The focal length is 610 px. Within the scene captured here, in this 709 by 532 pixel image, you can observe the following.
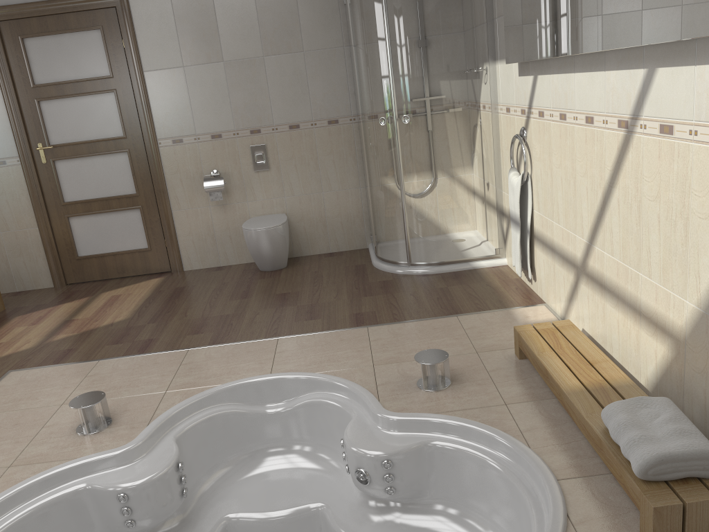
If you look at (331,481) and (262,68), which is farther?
(262,68)

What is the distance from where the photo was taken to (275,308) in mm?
3887

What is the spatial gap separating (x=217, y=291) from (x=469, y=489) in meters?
2.57

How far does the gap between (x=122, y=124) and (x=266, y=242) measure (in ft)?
4.83

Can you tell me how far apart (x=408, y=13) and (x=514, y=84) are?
812mm

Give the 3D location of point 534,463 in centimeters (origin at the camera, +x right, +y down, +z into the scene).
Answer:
(60, 66, 204)

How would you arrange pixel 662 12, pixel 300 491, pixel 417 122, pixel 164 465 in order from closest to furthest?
pixel 662 12, pixel 164 465, pixel 300 491, pixel 417 122

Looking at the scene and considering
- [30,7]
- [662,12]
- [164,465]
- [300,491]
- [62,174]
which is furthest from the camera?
[62,174]

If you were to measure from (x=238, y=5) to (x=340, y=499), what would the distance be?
3550 mm

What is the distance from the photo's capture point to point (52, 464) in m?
2.43

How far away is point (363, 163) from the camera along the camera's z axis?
4.82 meters

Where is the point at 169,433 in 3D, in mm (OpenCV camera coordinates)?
(-796, 721, 2648)

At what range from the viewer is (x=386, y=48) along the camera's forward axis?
12.7 feet

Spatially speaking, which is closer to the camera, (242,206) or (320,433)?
(320,433)

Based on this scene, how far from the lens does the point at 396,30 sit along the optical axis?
3.81 metres

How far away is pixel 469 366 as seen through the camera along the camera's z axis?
281 centimetres

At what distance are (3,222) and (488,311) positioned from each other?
152 inches

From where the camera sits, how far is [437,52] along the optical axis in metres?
3.81

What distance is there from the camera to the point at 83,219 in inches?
194

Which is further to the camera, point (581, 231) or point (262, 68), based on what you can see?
point (262, 68)

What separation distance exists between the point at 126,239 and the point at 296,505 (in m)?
3.10

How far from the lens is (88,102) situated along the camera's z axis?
468cm

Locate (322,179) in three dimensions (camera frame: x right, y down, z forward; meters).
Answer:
(-0.25, -0.68, 4.88)
